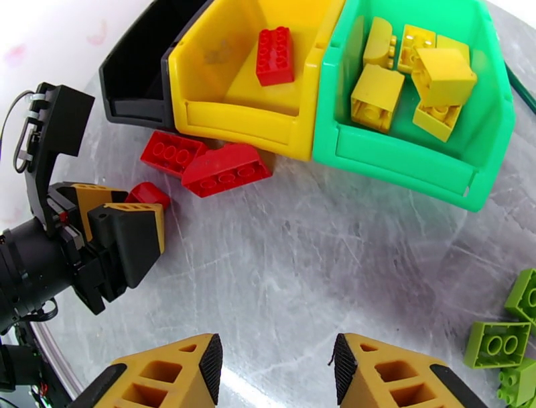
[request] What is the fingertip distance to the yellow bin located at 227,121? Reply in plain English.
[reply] Measured from the fingertips, the yellow bin located at 227,121 is 16.1 centimeters away.
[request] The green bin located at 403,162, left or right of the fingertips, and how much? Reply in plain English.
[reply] The arm's lateral step to align the jaws with the green bin located at 403,162 is 7.5 centimeters right.
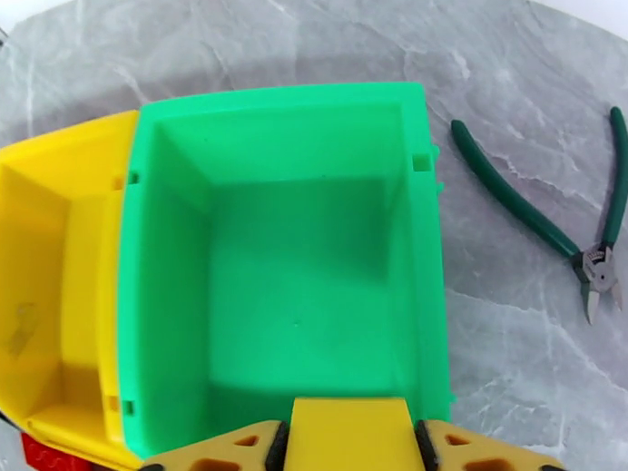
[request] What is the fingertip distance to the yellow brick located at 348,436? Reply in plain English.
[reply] Measured from the fingertips, the yellow brick located at 348,436 is 0.9 centimeters away.
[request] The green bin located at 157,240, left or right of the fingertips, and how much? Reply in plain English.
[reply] The arm's lateral step to align the jaws with the green bin located at 157,240 is 8.0 centimeters left.
